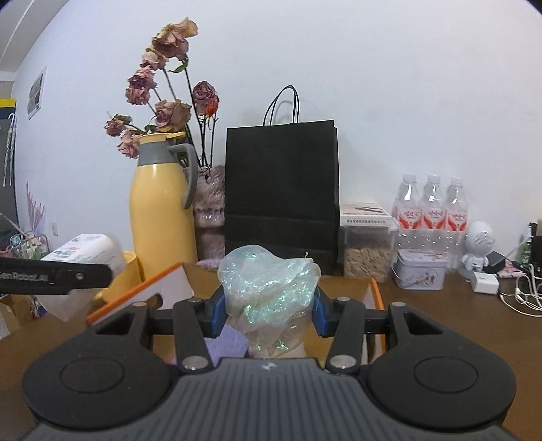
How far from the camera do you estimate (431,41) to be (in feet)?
1.350

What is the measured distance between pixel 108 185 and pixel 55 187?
646 millimetres

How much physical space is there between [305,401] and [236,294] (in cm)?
8.0

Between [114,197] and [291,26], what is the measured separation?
2.870 feet

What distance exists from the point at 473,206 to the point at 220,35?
84.4 centimetres

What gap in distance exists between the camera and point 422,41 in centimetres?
42.2

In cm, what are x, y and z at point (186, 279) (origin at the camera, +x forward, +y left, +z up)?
(43.4, 15.2, -9.4)

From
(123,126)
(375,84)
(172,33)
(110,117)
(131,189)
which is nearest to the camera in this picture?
(172,33)

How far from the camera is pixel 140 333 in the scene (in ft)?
0.219

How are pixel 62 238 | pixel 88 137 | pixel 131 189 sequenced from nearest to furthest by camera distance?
pixel 131 189
pixel 88 137
pixel 62 238

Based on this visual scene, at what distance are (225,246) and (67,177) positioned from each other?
1.088 meters

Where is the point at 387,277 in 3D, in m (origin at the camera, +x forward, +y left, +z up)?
(0.479, -0.242, -0.104)

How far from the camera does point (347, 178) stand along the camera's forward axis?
578 millimetres

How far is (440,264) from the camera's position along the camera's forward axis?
1.368ft

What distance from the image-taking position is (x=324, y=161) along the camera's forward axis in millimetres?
475

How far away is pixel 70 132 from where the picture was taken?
0.942m

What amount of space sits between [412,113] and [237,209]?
477mm

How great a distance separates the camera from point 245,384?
48 mm

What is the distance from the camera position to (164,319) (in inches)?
3.49

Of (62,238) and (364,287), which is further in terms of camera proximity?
(62,238)

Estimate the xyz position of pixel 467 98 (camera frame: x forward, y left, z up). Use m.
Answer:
(0.420, -0.486, 0.317)

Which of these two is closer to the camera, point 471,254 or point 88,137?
point 471,254

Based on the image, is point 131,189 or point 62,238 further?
point 62,238
